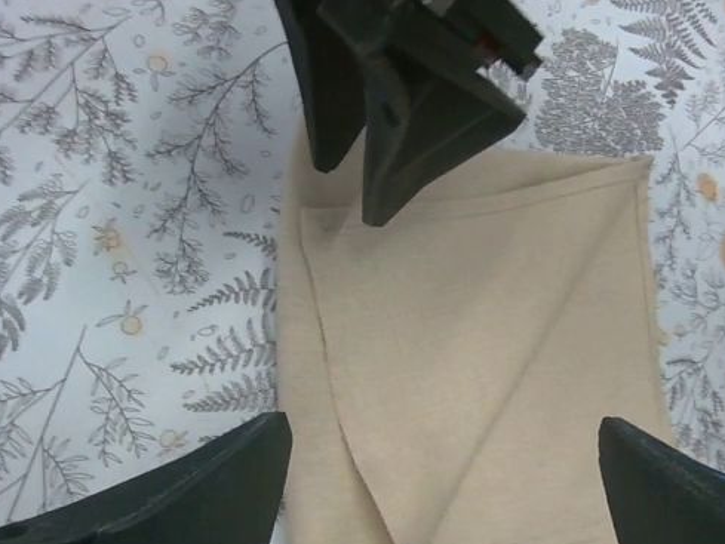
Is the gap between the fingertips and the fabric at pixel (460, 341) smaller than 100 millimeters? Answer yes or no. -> no
